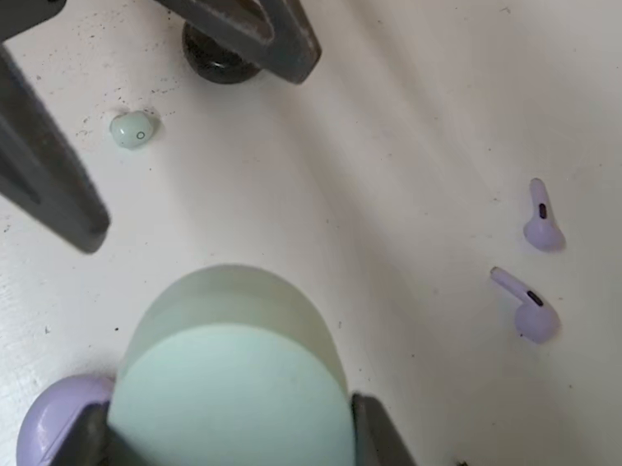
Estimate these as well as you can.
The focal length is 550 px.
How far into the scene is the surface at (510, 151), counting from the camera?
Looks like 30.1 centimetres.
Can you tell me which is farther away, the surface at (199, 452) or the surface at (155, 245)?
The surface at (155, 245) is further.
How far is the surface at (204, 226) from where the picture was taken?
27.3 centimetres from the camera.
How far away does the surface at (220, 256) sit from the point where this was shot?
Close to 27.1 centimetres.
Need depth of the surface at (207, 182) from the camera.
Looks like 27.7 centimetres.
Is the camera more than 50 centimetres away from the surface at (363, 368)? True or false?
false
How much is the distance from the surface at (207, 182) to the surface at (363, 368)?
I get 10.8 centimetres.
